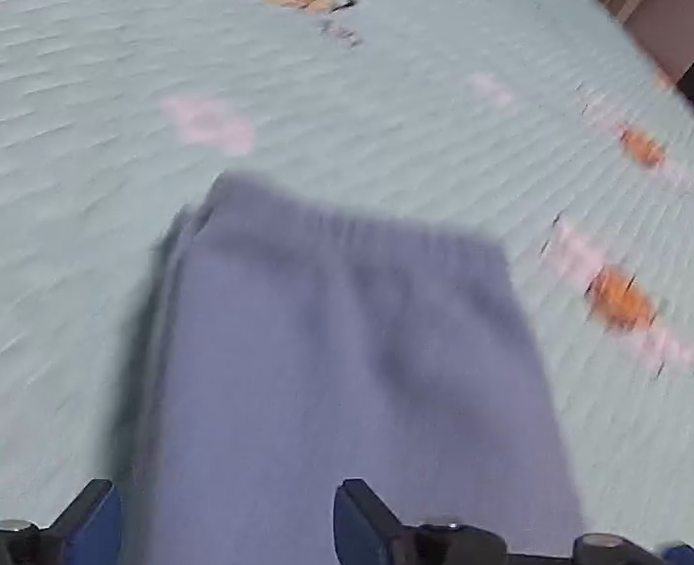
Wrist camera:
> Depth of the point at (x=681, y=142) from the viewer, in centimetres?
95.2 centimeters
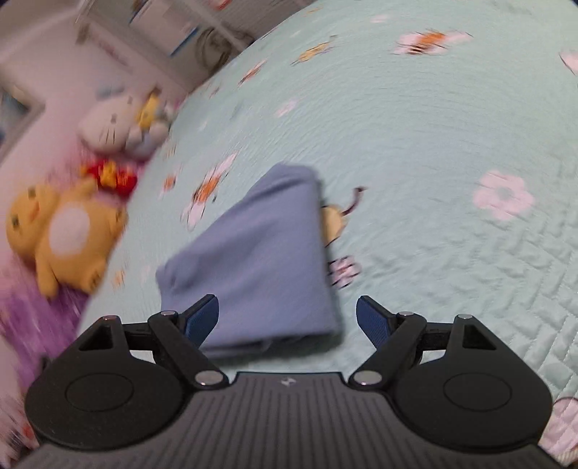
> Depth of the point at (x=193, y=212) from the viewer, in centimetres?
46.2 centimeters
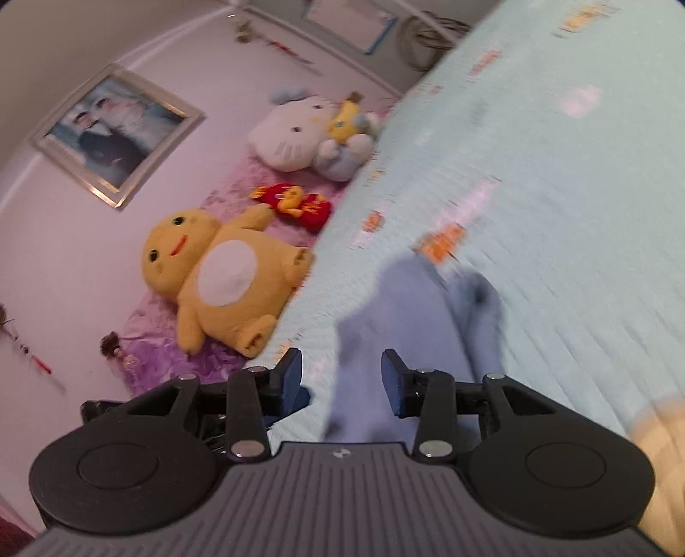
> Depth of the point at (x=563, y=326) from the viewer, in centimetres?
14.9 centimeters
